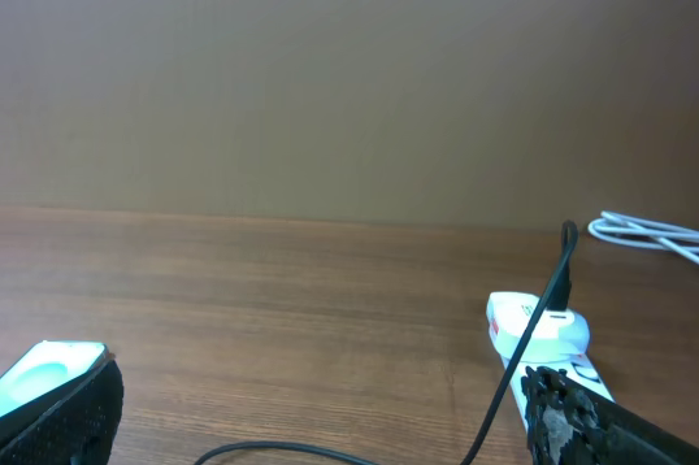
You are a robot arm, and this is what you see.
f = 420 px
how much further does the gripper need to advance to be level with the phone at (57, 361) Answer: 20.2 cm ahead.
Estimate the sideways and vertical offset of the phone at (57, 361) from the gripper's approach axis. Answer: Move the gripper 22.8 cm to the left and 17.4 cm down.
